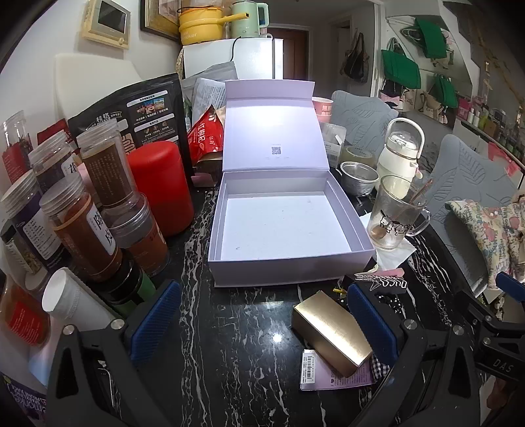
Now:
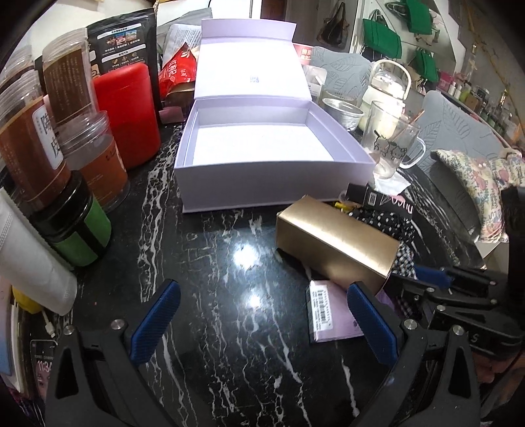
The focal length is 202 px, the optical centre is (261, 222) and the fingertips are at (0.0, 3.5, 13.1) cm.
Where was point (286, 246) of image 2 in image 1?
[293, 325]
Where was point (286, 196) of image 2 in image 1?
[297, 278]
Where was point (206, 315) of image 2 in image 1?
[228, 365]
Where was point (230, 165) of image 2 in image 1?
[252, 261]
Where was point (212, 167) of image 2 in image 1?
[238, 262]
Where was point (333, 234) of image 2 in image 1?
[329, 326]
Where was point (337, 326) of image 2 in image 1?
[318, 381]
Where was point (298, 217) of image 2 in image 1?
[307, 311]
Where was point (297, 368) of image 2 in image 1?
[287, 405]
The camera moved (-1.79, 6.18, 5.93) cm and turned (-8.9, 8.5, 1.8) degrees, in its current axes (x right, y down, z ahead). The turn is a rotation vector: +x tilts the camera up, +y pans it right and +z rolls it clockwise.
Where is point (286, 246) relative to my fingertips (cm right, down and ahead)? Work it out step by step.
In image 1: (293, 325)
Lens distortion: too large to triangulate
Depth by eye ≈ 17.8 cm
Right of the camera = (x - centre x) * depth / focal length = (286 - 261) * 17.8 / 202 = 2.2 cm
Down from the camera = (y - centre y) * depth / focal length = (246 - 222) * 17.8 / 202 = 2.1 cm
Offset = (right, down, depth) - fingertips = (2.2, 2.1, 17.8) - (0.0, 3.5, 13.1) = (2.2, -1.4, 4.7) cm
Would the fingertips close on that exact spot? no
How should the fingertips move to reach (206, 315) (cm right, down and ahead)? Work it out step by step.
In image 1: (228, 365)
Lens distortion: too large to triangulate
Depth by eye ≈ 14.4 cm
Right of the camera ≈ -4.4 cm
Down from the camera ≈ 7.4 cm
Offset = (right, down, depth) - fingertips = (-4.4, 7.4, 14.4) - (0.0, 3.5, 13.1) = (-4.4, 3.9, 1.3) cm
Would the fingertips close on that exact spot? no
